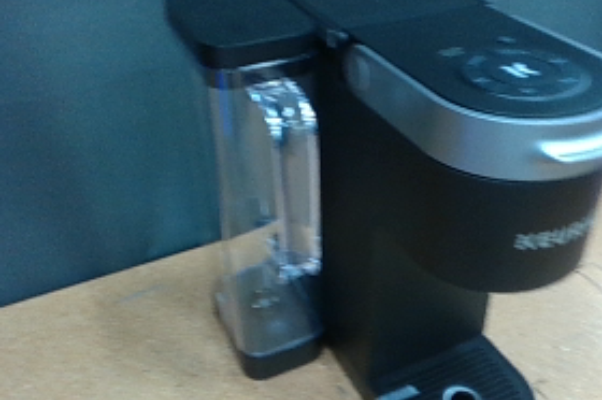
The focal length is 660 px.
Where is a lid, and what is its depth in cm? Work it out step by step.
Pixel: (235, 26)
Edge pixels: (178, 33), (305, 15)
Apparent size = sqrt((305 - 178)^2 + (33 - 15)^2) = 128 px
Real size: about 8.4 cm
Distance = focal length * real size / apparent size = 660 * 8.4 / 128 = 43.3 cm
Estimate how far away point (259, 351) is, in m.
0.561
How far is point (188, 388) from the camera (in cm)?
57.1
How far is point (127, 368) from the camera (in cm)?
58.9
